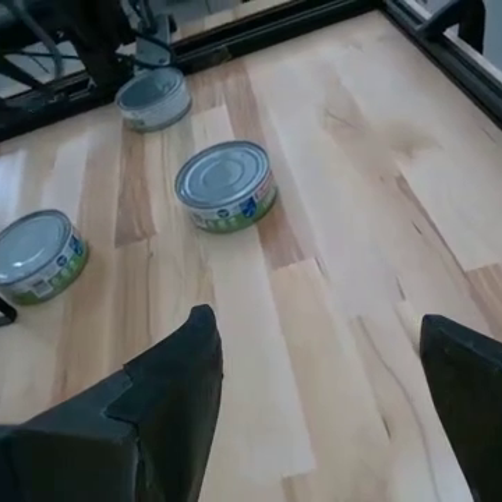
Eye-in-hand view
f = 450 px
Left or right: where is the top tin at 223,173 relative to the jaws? left
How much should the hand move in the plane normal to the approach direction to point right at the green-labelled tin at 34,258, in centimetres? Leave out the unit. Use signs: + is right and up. [-22, -8]
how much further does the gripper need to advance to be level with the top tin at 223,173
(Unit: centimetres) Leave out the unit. 30
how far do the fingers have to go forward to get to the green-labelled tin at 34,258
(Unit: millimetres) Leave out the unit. 260
